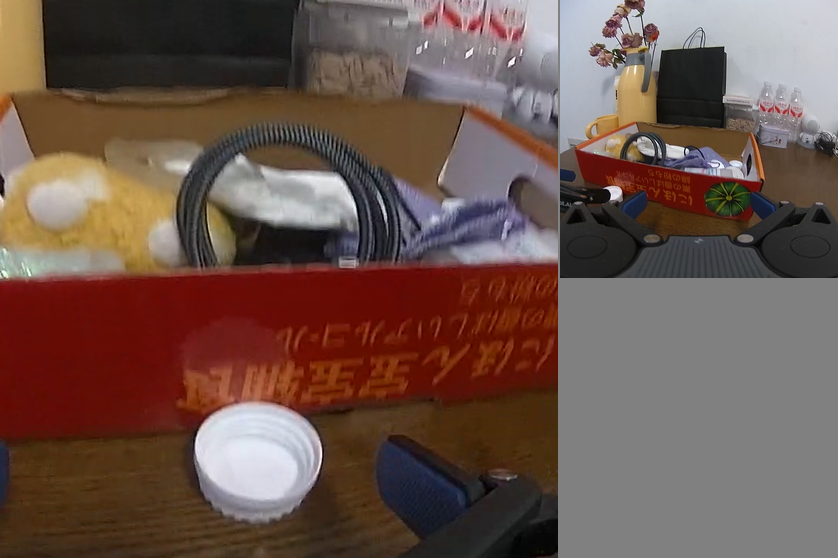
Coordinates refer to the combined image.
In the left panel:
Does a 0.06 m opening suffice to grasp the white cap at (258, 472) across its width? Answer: yes
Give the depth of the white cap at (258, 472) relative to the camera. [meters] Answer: 0.172 m
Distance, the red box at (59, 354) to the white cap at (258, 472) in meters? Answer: 0.071 m
